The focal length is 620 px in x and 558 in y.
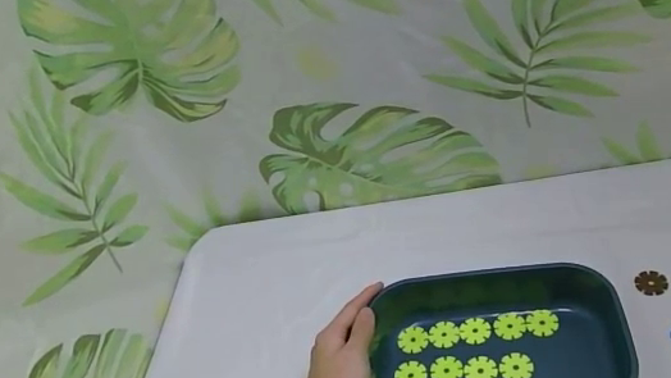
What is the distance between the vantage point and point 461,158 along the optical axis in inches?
29.98

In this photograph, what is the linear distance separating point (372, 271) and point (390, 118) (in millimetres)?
200

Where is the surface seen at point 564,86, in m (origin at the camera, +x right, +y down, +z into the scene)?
(0.253, -0.126, 0.653)

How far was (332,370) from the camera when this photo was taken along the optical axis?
0.56m

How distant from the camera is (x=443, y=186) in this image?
809mm

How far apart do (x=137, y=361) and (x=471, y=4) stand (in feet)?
1.79

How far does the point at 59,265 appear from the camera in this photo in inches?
23.68

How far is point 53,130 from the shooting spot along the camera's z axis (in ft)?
2.04

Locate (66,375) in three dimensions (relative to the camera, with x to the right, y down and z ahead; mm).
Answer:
(-229, 178, 585)

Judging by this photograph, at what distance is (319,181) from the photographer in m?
0.82

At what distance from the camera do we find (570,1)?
0.56m

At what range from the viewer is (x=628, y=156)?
73.1 cm

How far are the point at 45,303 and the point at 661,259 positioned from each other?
1.977 ft

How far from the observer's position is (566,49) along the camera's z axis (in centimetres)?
61.7

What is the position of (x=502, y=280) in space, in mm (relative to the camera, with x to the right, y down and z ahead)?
(180, 109, 657)
